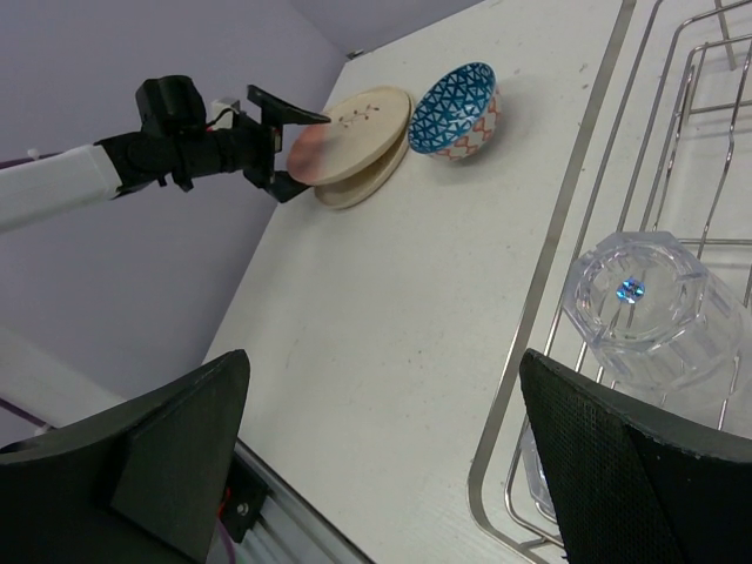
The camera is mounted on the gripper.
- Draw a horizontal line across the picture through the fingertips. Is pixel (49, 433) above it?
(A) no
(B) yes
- A
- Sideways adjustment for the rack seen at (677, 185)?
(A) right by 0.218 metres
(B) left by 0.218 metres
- A
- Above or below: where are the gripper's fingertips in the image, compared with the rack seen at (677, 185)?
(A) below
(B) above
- A
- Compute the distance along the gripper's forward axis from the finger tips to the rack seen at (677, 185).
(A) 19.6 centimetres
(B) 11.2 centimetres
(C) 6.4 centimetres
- A
